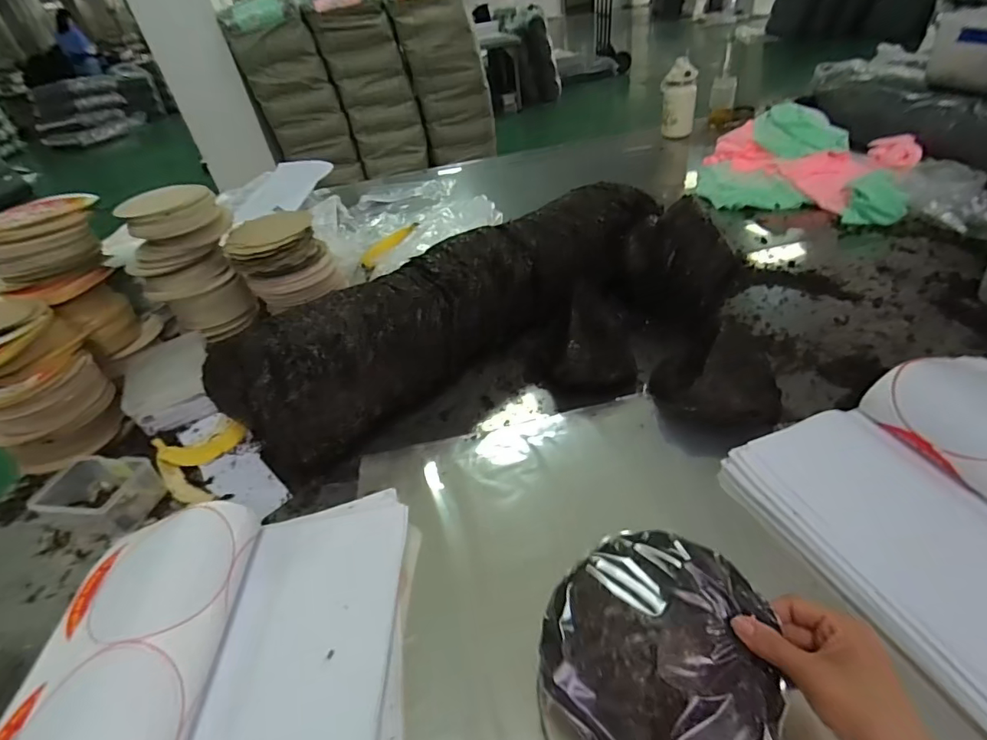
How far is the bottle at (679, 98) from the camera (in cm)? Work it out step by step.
Endpoints: (681, 55), (674, 139)
Physical span ≈ 26.9 cm
Span in the image = √((681 - 674)² + (139 - 55)²) = 84 px
Focal length ≈ 490 px
Depth = focal length × physical span / span in the image = 490 × 26.9 / 84 = 156.9 cm
